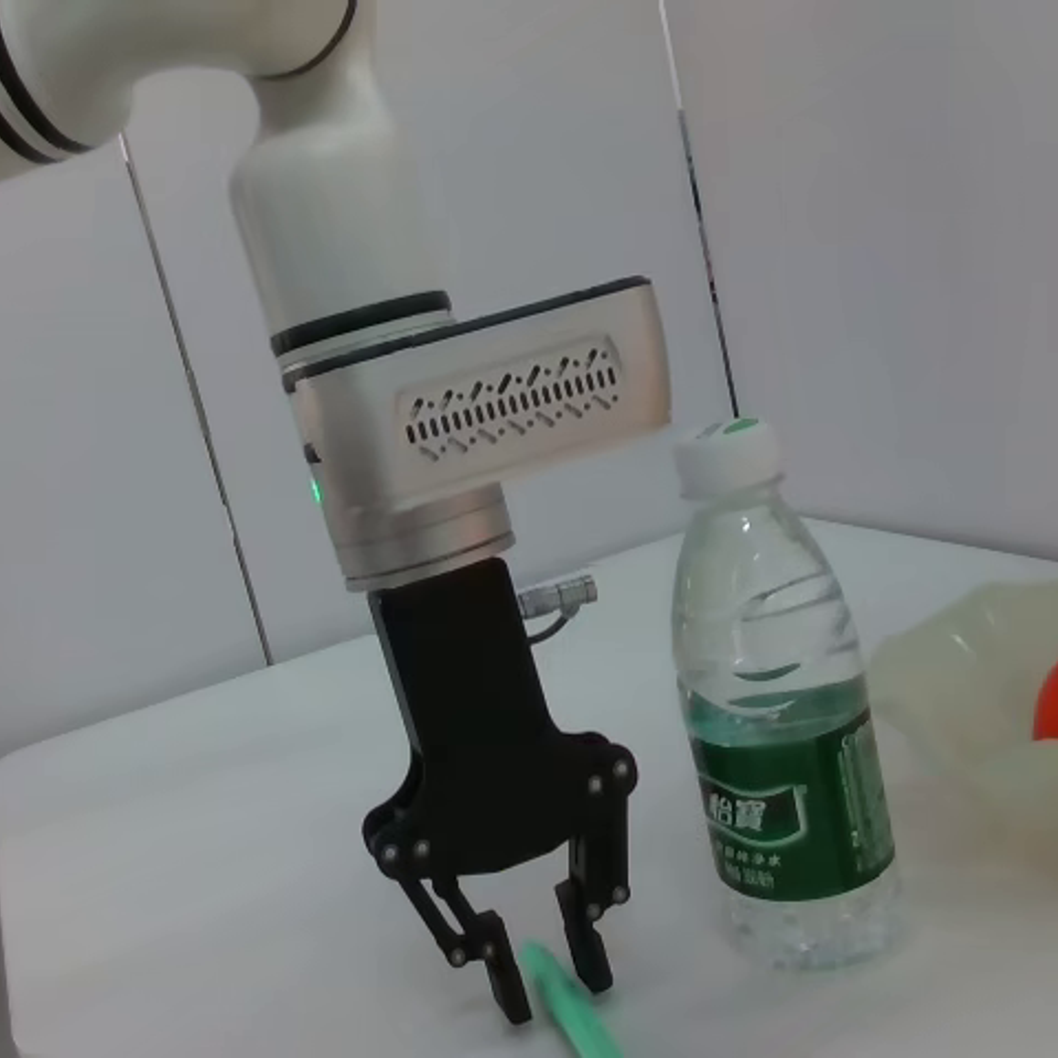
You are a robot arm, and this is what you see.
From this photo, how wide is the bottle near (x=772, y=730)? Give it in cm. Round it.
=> 6 cm
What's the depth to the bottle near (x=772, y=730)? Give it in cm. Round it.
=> 42 cm
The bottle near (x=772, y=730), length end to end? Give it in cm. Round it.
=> 18 cm
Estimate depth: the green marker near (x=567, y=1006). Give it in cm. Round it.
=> 42 cm
